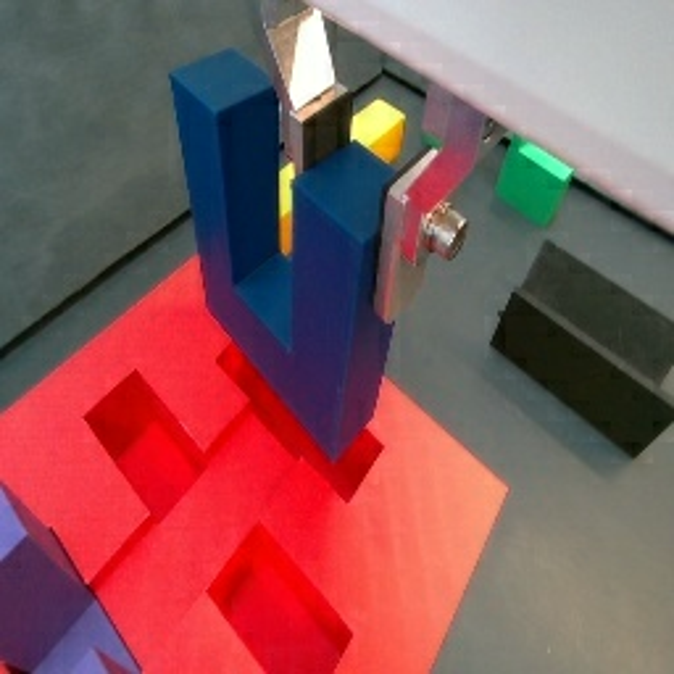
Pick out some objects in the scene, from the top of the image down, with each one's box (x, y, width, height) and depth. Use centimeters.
- yellow block: [279, 100, 126, 155]; 42.6 cm
- green block: [495, 137, 79, 89]; 41.3 cm
- black block: [492, 242, 182, 213]; 28.2 cm
- red board with slots: [0, 261, 506, 413]; 21.1 cm
- purple block: [0, 484, 92, 187]; 16.1 cm
- purple block: [34, 603, 106, 71]; 18.6 cm

